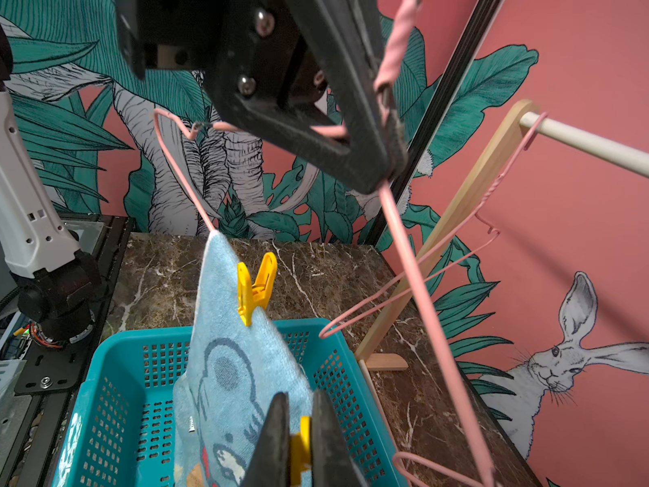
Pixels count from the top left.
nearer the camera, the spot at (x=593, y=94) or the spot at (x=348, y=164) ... The spot at (x=348, y=164)
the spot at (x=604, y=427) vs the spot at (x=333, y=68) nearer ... The spot at (x=333, y=68)
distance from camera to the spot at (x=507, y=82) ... 625 mm
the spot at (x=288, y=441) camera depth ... 73 mm
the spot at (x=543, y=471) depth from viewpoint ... 529 mm
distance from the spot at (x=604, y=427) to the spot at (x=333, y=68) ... 664 mm
